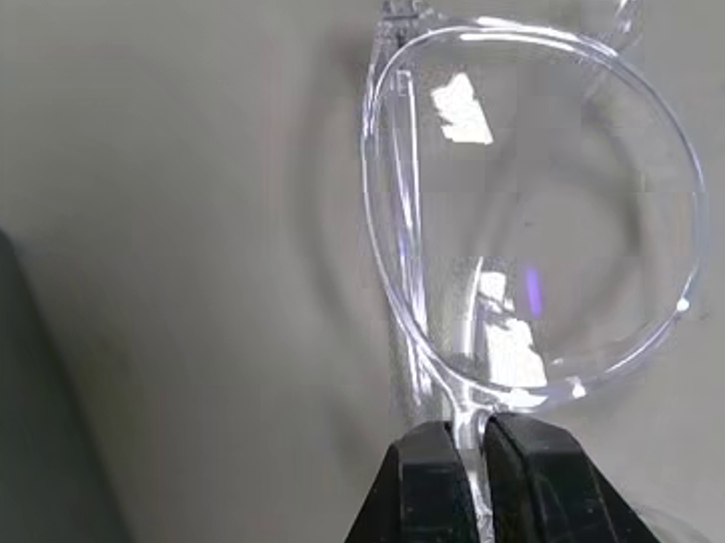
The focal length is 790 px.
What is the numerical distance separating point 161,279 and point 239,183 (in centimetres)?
2.1

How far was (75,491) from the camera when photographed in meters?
0.128

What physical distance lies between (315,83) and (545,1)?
0.039m

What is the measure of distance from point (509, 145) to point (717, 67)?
0.033m

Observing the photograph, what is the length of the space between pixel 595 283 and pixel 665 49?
37 millimetres

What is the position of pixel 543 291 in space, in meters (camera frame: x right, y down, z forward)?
(0.028, 0.003, 0.120)

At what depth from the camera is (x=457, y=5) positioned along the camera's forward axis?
130 mm

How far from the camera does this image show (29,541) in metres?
0.123

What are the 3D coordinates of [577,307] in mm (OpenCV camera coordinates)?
(33, 6, 121)

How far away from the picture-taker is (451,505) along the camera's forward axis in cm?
7.4

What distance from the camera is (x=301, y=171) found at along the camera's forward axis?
13.3 centimetres

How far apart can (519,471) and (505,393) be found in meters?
0.040

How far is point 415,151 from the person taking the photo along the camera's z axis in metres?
0.125

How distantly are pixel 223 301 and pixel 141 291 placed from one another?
0.047 feet

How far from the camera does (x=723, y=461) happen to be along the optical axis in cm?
11.4

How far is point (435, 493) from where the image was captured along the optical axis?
7.6 cm

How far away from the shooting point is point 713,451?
0.115 meters

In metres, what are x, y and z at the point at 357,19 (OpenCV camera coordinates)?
(-0.001, -0.041, 0.133)
